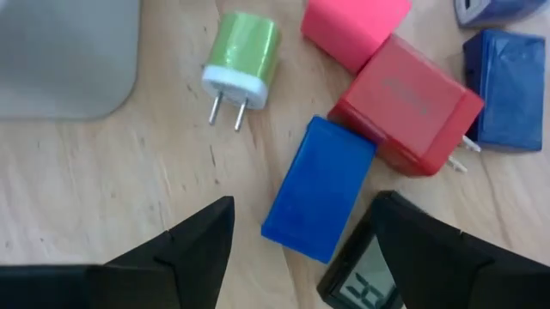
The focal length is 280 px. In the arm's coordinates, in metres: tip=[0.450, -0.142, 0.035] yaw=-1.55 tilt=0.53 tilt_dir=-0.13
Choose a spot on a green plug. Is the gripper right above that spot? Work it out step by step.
Green plug: at (243, 58)
Spot straight below the gripper: (295, 205)
Gap right in the picture: about -0.024 m
Gap up in the picture: about 0.063 m
Picture right, in the arm's axes = (cos(yaw), sin(yaw)) = (cos(-1.55), sin(-1.55)) = (0.021, -1.000)
Picture up, in the arm's axes = (-sin(yaw), cos(yaw)) = (1.000, 0.021)
Move = gap right * picture right + gap up * picture up = -0.024 * (0.021, -1.000) + 0.063 * (1.000, 0.021) = (0.062, 0.025) m
Target = tip + move = (0.450, -0.142) + (0.062, 0.025) = (0.512, -0.117) m
Distance to move = sqrt(0.062^2 + 0.025^2) = 0.067 m
Lined up (within 0.02 m)? 0.067 >= 0.02, so no
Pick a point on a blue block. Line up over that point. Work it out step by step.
Blue block: at (317, 189)
Spot straight below the gripper: (295, 205)
Gap right in the picture: about 0.011 m
Gap up in the picture: about 0.008 m
Picture right, in the arm's axes = (cos(yaw), sin(yaw)) = (cos(-1.55), sin(-1.55)) = (0.021, -1.000)
Picture up, in the arm's axes = (-sin(yaw), cos(yaw)) = (1.000, 0.021)
Move = gap right * picture right + gap up * picture up = 0.011 * (0.021, -1.000) + 0.008 * (1.000, 0.021) = (0.008, -0.011) m
Target = tip + move = (0.450, -0.142) + (0.008, -0.011) = (0.458, -0.153) m
Distance to move = sqrt(0.008^2 + (-0.011)^2) = 0.014 m
Lined up already (within 0.02 m)? 0.014 < 0.02, so yes
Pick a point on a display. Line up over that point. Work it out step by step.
Display: at (361, 287)
Spot straight below the gripper: (295, 205)
Gap right in the picture: about 0.031 m
Gap up in the picture: about -0.038 m
Picture right, in the arm's axes = (cos(yaw), sin(yaw)) = (cos(-1.55), sin(-1.55)) = (0.021, -1.000)
Picture up, in the arm's axes = (-sin(yaw), cos(yaw)) = (1.000, 0.021)
Move = gap right * picture right + gap up * picture up = 0.031 * (0.021, -1.000) + (-0.038) * (1.000, 0.021) = (-0.037, -0.032) m
Target = tip + move = (0.450, -0.142) + (-0.037, -0.032) = (0.413, -0.174) m
Distance to move = sqrt((-0.037)^2 + (-0.032)^2) = 0.049 m
Lined up already (within 0.02 m)? 0.049 >= 0.02, so no
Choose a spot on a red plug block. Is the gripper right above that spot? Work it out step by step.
Red plug block: at (408, 102)
Spot straight below the gripper: (295, 205)
Gap right in the picture: about 0.051 m
Gap up in the picture: about 0.046 m
Picture right, in the arm's axes = (cos(yaw), sin(yaw)) = (cos(-1.55), sin(-1.55)) = (0.021, -1.000)
Picture up, in the arm's axes = (-sin(yaw), cos(yaw)) = (1.000, 0.021)
Move = gap right * picture right + gap up * picture up = 0.051 * (0.021, -1.000) + 0.046 * (1.000, 0.021) = (0.047, -0.050) m
Target = tip + move = (0.450, -0.142) + (0.047, -0.050) = (0.497, -0.192) m
Distance to move = sqrt(0.047^2 + (-0.050)^2) = 0.069 m
Lined up (within 0.02 m)? 0.069 >= 0.02, so no
